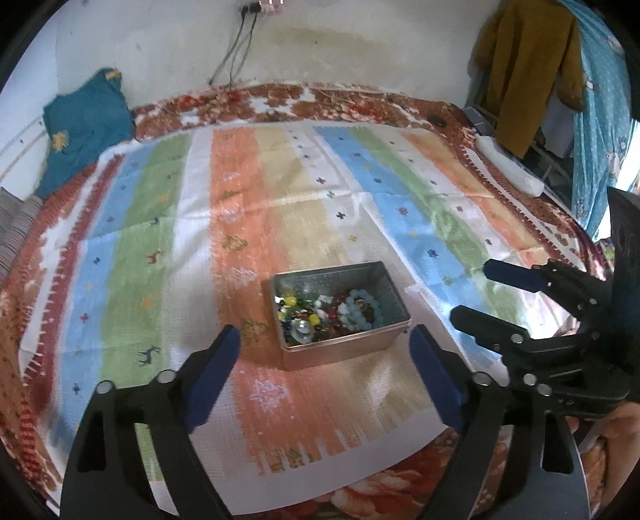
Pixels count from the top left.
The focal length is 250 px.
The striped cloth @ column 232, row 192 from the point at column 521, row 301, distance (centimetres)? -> ~61.8 cm
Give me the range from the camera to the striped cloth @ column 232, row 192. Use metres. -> ~0.441 m
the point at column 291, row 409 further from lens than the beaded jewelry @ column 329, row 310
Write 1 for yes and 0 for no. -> 0
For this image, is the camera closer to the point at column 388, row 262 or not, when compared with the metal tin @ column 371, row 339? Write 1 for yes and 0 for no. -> 0
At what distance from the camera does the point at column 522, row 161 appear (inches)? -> ~31.1 in
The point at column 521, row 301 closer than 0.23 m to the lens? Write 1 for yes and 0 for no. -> 0
